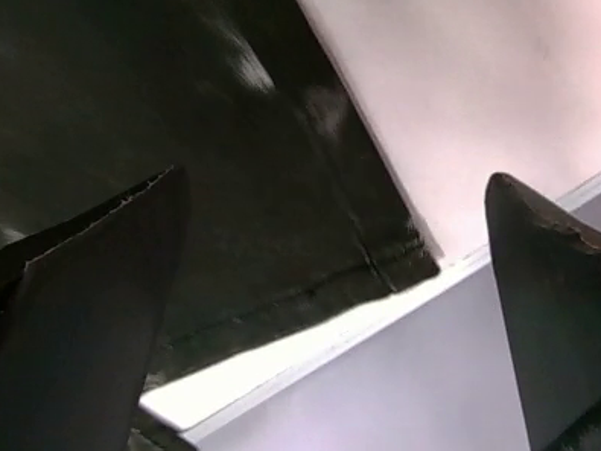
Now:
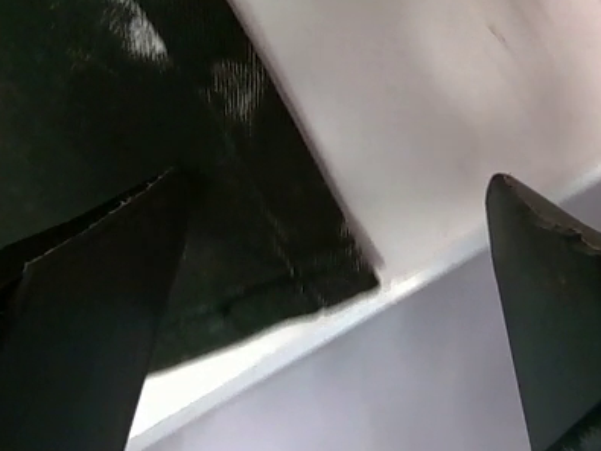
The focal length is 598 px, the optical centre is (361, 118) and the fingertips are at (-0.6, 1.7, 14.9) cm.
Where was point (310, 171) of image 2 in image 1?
[382, 175]
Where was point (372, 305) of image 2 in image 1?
[434, 289]
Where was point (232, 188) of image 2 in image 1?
[319, 190]
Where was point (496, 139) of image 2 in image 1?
[542, 138]
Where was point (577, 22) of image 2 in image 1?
out of view
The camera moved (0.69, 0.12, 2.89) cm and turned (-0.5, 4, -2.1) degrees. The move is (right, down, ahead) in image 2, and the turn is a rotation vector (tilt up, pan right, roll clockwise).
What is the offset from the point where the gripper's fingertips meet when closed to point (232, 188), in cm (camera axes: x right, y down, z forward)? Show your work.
In image 1: (319, 190)
Lens distortion: small
Without the rotation = (319, 190) rotated by (0.5, -4, 2.1) degrees = (274, 183)
Shift in x = 274 - 232 = 42 px
Pixels from centre = 274 - 361 = -87 px
Depth = (focal length × move right - pixels from centre × move ahead) / shift = (598 × 0.69 - (-87) × 2.89) / 42 = (412.62 - (-251.43)) / 42 = 664.05 / 42 = 15.8 cm
Right of the camera = (x - centre x) × depth / focal length = (232 - 361) × 15.8 / 598 = -3.4 cm
Down from the camera = (y - centre y) × depth / focal length = (188 - 118) × 15.8 / 598 = 1.8 cm
Offset = (right, down, depth) - fingertips = (-3.4, 1.8, 15.8) - (-0.6, 1.7, 14.9) = (-2.8, 0.1, 0.9) cm
If I closed now, would that point be between the fingertips? maybe
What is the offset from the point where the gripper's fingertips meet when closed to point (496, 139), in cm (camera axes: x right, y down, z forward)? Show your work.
In image 1: (542, 138)
Lens distortion: small
Without the rotation = (542, 138) rotated by (0.5, -4, 2.1) degrees = (497, 138)
Shift in x = 497 - 496 = 1 px, too small to triangulate
Estimated depth ≈ 15.2 cm
Right of the camera = (x - centre x) × depth / focal length = (496 - 361) × 15.2 / 598 = 3.4 cm
Down from the camera = (y - centre y) × depth / focal length = (139 - 118) × 15.2 / 598 = 0.5 cm
Offset = (right, down, depth) - fingertips = (3.4, 0.5, 15.2) - (-0.6, 1.7, 14.9) = (4.0, -1.2, 0.3) cm
If I closed now, would that point be between the fingertips? maybe
